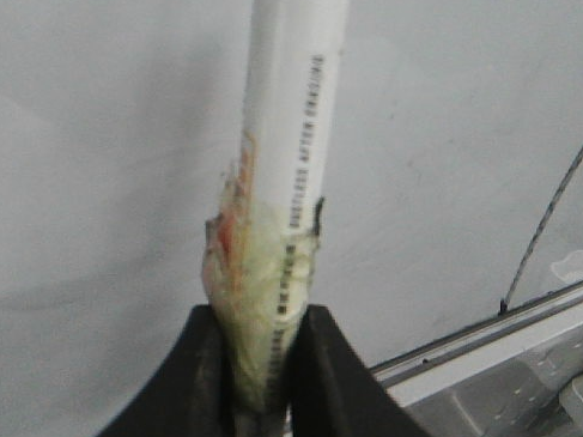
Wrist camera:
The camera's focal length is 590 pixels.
Prompt: What's the straight distance from the spot at pixel column 406, row 287 over to the spot at pixel column 96, row 29?
A: 51.2cm
B: 16.7cm
C: 24.3cm
D: 35.2cm
Response: B: 16.7cm

Prompt: depth from camera for the spot at pixel column 345, row 7
A: 7.9cm
B: 3.8cm
Response: A: 7.9cm

Prompt: depth of the spot at pixel column 96, row 29
A: 15.8cm
B: 9.7cm
Response: B: 9.7cm

Prompt: In this image, which is closer: the spot at pixel column 406, row 287 or the spot at pixel column 165, row 399?
A: the spot at pixel column 406, row 287
B: the spot at pixel column 165, row 399
Response: B: the spot at pixel column 165, row 399

Prompt: what's the real distance the spot at pixel column 140, row 86 to the spot at pixel column 524, row 344
A: 14.8cm
B: 30.8cm
Response: B: 30.8cm

